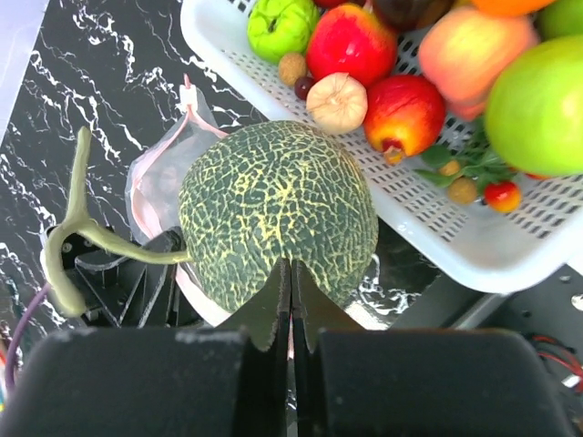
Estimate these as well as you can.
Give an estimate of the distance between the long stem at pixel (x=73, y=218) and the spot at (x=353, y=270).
around 135 mm

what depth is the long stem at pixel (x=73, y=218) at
around 163 mm

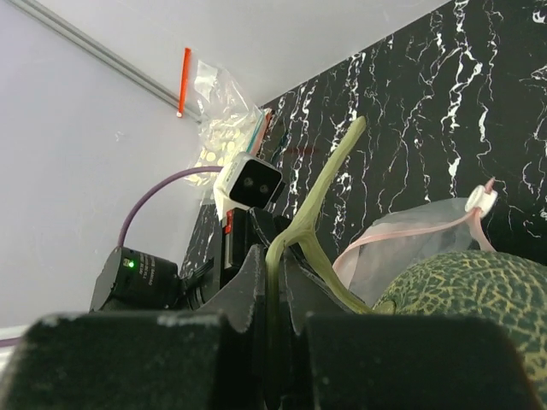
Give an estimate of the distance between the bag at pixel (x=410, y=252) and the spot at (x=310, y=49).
around 578 mm

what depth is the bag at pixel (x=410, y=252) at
around 346 mm

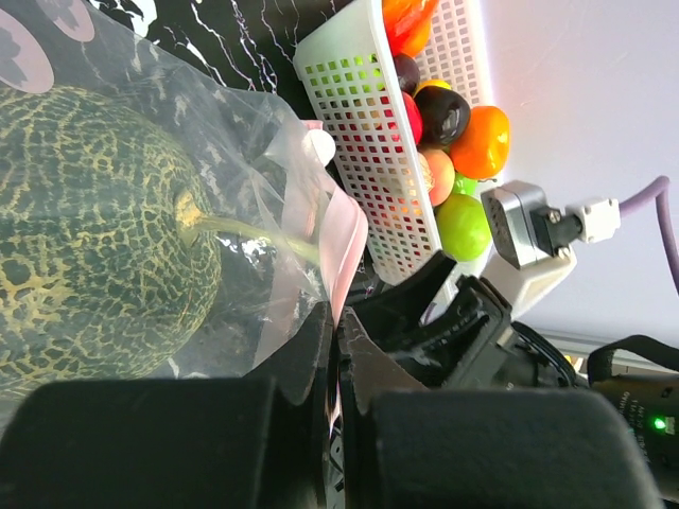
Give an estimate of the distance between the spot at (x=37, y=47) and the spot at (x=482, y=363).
around 271 mm

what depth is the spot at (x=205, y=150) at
around 290 mm

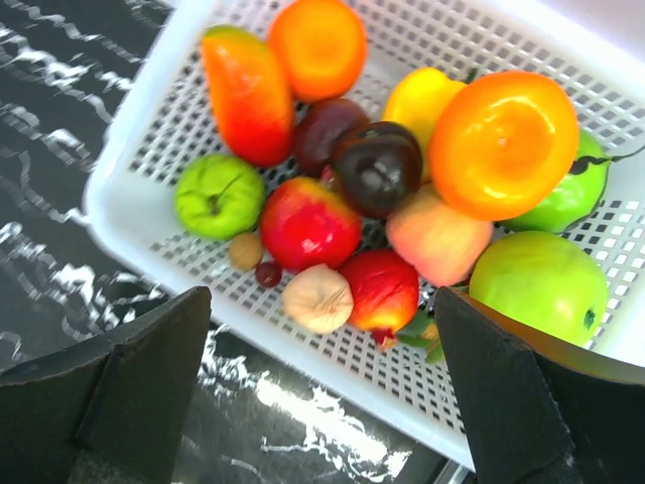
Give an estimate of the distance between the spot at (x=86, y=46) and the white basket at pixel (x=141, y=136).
around 176 mm

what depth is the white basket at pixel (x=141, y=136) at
around 257 mm

